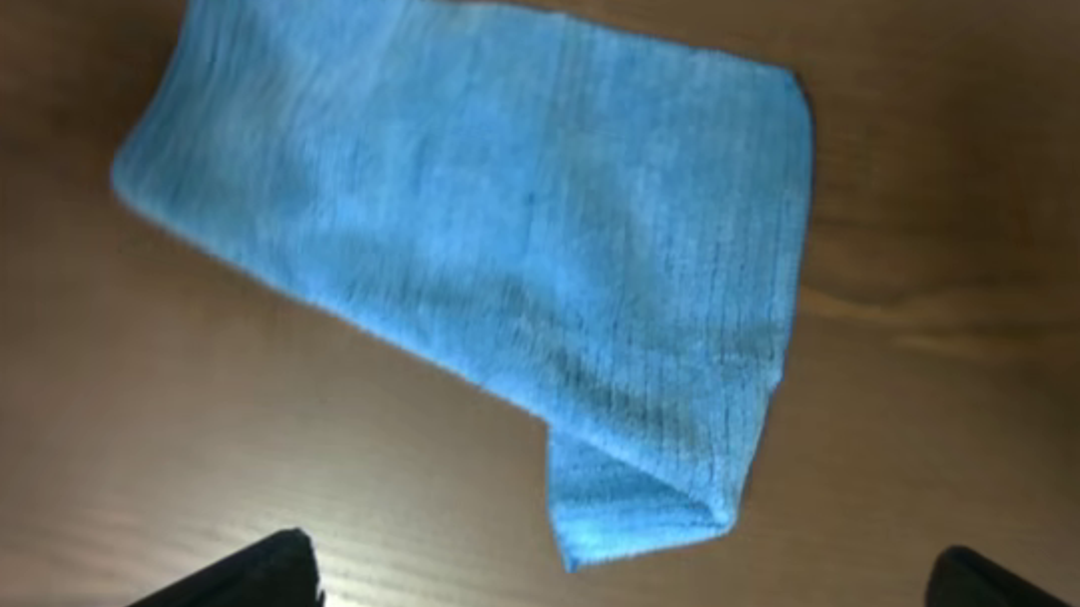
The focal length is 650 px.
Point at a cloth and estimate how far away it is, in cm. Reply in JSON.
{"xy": [502, 176], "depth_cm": 28.4}
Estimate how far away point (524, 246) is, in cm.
28.6
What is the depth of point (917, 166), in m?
0.314
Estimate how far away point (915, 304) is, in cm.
31.1
